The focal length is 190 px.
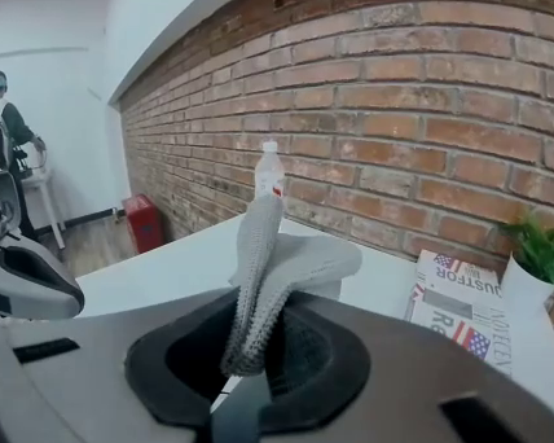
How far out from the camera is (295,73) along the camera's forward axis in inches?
16.16

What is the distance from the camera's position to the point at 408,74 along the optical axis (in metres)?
0.28

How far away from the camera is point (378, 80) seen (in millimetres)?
318

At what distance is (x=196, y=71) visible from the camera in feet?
2.06

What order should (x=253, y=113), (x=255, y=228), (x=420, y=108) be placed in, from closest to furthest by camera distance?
(x=255, y=228) < (x=420, y=108) < (x=253, y=113)

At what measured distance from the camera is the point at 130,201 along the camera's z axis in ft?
4.05

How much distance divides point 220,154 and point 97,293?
1.938 feet

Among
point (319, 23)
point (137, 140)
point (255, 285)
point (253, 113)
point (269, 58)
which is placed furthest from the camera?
point (137, 140)

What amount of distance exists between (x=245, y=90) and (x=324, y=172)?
365 mm

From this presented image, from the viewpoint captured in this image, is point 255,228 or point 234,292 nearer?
point 234,292

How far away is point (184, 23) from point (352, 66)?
0.66 metres

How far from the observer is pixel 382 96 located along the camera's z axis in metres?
0.33

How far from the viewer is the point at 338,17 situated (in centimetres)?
29.3

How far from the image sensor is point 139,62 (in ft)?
2.35

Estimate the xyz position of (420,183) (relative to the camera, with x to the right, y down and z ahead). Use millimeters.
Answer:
(288, -67, 348)

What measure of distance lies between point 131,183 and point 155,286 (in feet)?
7.50

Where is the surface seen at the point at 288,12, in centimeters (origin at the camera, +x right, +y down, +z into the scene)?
(4.8, -54.1, 34.3)

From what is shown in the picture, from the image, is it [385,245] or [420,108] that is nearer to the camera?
[420,108]

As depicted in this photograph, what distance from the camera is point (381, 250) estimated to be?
44.5 centimetres

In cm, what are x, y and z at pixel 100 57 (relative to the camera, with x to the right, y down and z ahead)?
(-208.9, -189.7, 125.9)

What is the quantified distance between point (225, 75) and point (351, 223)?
620mm

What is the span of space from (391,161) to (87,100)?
2.92m

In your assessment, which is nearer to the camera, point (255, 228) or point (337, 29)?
point (255, 228)
